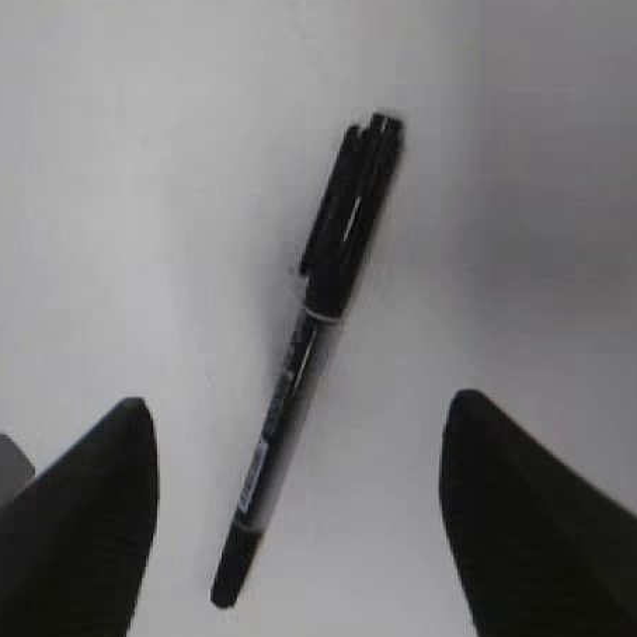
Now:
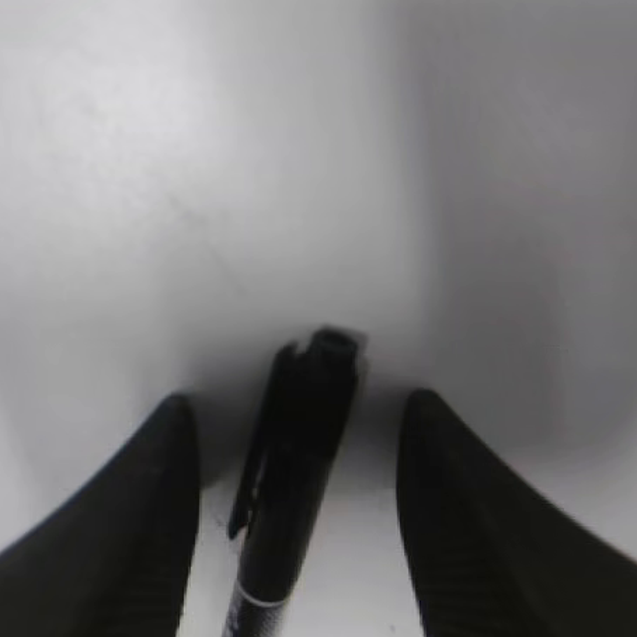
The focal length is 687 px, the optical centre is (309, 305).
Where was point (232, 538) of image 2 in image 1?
[301, 274]
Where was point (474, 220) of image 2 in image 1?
[485, 43]
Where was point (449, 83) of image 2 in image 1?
out of view
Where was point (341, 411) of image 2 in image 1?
[389, 169]
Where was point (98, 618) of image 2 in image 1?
on the gripper
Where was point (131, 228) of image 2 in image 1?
[263, 30]
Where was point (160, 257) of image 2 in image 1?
[279, 54]
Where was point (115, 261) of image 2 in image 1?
[249, 54]
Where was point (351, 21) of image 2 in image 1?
out of view
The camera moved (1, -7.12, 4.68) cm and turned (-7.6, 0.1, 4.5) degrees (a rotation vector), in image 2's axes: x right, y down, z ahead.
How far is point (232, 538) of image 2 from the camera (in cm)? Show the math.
Match in image 1: (301, 274)
Lens distortion: small
Corrected for the turn = (301, 274) rotated by (7.6, -0.1, -4.5) degrees = (294, 182)
Disparity in y = 182 − 538 = -356 px
Pixels from centre = 182 − 305 = -123 px
Depth = (focal length × move down − pixels from centre × move ahead) ÷ disparity = (687 × (-7.12) − (-123) × 4.68) ÷ (-356) = (-4891.44 − (-575.64)) ÷ (-356) = -4315.8 ÷ (-356) = 12.1 cm
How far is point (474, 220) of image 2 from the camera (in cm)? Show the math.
Match in image 1: (485, 43)
Lens distortion: small
Corrected for the turn = (485, 43) rotated by (7.6, -0.1, -4.5) degrees = (469, -82)
Disparity in y = -82 − 220 = -302 px
Pixels from centre = -82 − 305 = -387 px
Depth = (focal length × move down − pixels from centre × move ahead) ÷ disparity = (687 × (-7.12) − (-387) × 4.68) ÷ (-302) = (-4891.44 − (-1811.16)) ÷ (-302) = -3080.28 ÷ (-302) = 10.2 cm
